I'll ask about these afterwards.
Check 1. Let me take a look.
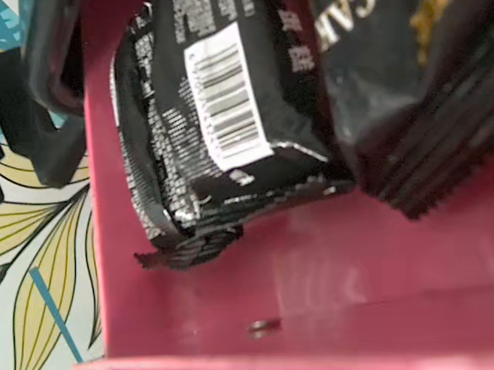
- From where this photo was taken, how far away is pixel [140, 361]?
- 0.113 m
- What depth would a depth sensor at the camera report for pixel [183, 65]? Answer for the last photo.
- 0.096 m
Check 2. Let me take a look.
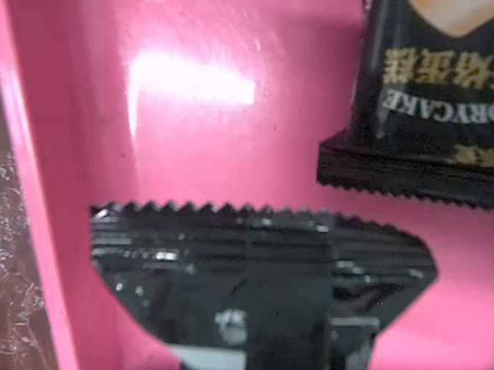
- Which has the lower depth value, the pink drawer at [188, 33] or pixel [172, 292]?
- pixel [172, 292]
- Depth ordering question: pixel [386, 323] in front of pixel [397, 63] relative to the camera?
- yes
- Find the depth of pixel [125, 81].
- 0.139 m
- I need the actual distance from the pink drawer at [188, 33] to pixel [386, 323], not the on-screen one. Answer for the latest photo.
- 0.086 m
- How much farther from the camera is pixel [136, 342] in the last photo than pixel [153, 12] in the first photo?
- 0.064 m
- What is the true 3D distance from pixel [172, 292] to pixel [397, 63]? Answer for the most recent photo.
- 0.068 m
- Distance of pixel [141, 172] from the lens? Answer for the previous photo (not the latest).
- 0.110 m
